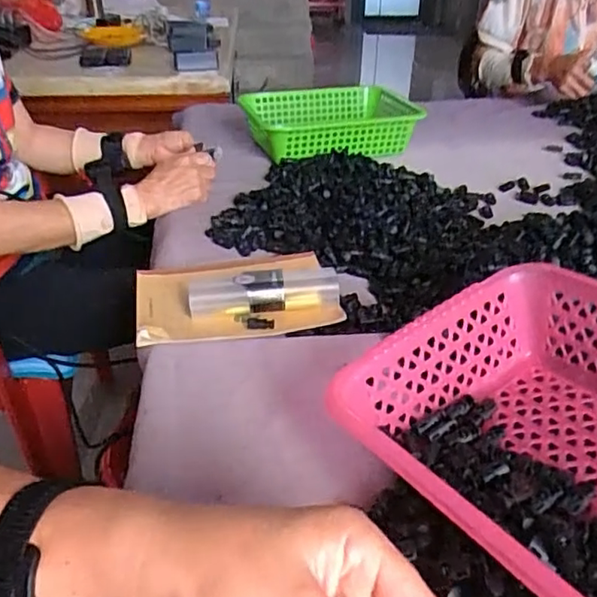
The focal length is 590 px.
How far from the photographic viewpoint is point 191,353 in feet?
1.84

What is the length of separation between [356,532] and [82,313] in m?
0.71

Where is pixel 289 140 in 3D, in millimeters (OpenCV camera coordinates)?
(-16, -263, 985)

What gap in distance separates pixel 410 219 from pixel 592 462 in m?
0.44

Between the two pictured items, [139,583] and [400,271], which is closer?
[139,583]

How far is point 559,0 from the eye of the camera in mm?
1337

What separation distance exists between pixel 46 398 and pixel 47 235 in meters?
0.24

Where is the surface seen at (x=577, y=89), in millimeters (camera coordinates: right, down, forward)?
(564, -424, 1202)

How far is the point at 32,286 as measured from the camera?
0.83 metres

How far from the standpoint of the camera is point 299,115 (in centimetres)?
116.9

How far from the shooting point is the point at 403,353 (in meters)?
0.44

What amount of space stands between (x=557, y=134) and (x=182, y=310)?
0.95 metres

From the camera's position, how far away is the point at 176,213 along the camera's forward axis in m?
0.86

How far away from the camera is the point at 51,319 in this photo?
0.85 meters

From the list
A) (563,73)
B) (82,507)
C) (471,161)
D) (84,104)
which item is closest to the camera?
(82,507)

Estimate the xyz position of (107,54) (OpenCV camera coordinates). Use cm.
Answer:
(-66.0, -84.2, 204.5)

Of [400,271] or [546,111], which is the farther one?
[546,111]

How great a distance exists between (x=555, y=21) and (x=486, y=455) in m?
1.29

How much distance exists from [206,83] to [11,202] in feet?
3.94

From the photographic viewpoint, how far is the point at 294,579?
0.22 meters

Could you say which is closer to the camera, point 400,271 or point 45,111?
point 400,271

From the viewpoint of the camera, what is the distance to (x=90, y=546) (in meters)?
0.25

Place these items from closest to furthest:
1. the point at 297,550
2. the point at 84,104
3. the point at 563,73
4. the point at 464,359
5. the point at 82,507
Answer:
the point at 297,550, the point at 82,507, the point at 464,359, the point at 563,73, the point at 84,104
